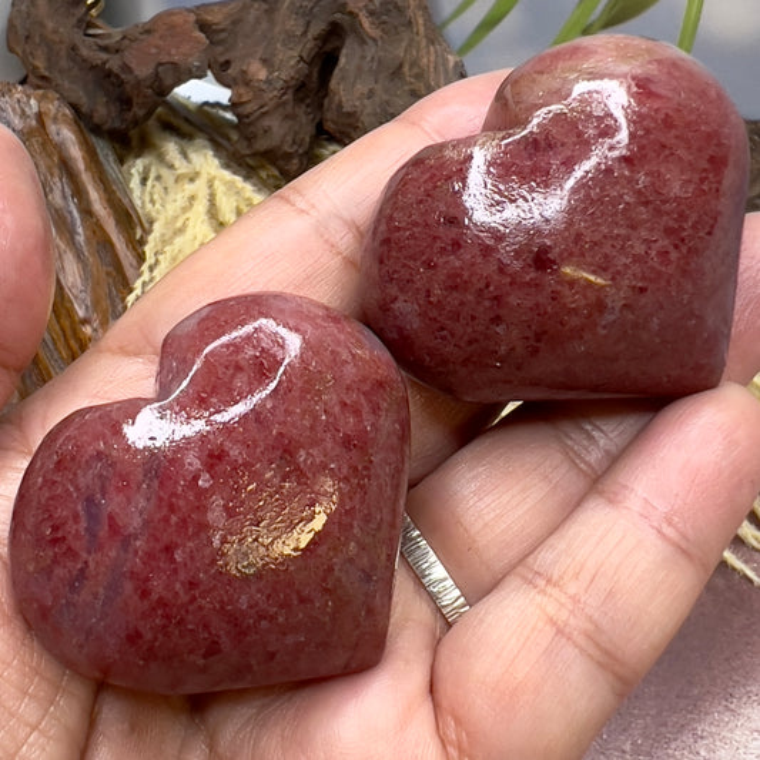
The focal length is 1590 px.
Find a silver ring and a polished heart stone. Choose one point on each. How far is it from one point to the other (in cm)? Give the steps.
Silver ring: pixel (432, 572), depth ~ 19.3 cm
Polished heart stone: pixel (224, 508), depth ~ 17.1 cm
Difference in the image plane ~ 2.5 cm
Depth difference = 19.3 - 17.1 = 2.2 cm
Total distance = sqrt(difference in the image plane**2 + depth difference**2) = sqrt(2.5**2 + 2.2**2) = 3.3 cm
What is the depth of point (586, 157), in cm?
17.8
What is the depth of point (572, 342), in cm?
18.0
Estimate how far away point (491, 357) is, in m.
0.183
